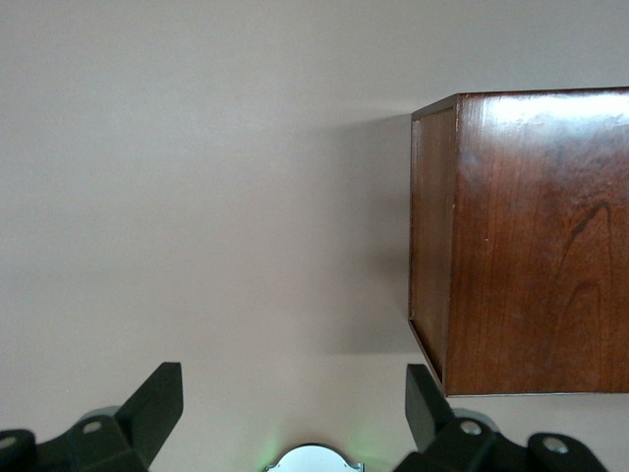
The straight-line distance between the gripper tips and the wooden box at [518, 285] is 35 cm.
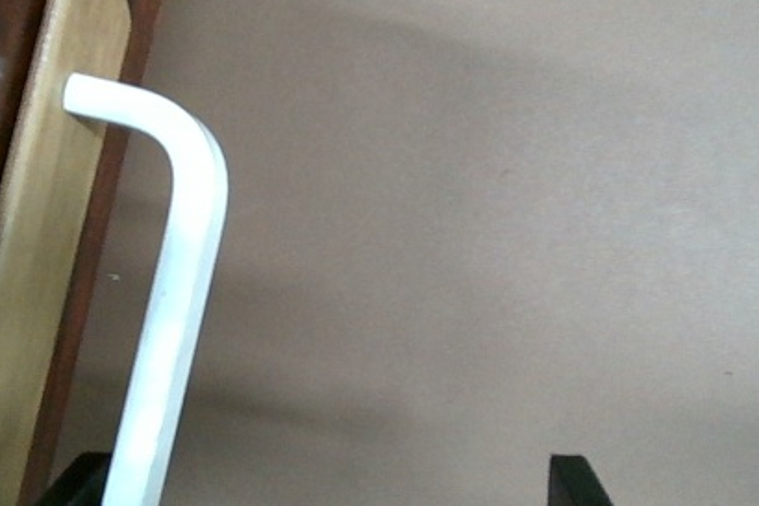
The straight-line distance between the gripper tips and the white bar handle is 7 cm.
